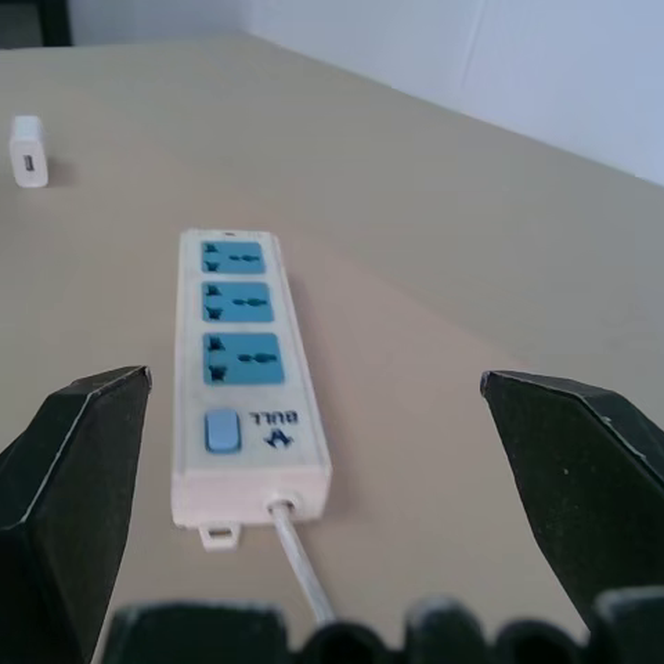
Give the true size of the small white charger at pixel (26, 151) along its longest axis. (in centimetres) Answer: ~5.4cm
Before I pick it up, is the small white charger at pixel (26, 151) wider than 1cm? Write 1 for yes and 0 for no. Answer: 1
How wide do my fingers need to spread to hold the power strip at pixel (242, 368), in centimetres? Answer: ~5.5cm
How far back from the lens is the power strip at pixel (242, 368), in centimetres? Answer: ~22.9cm
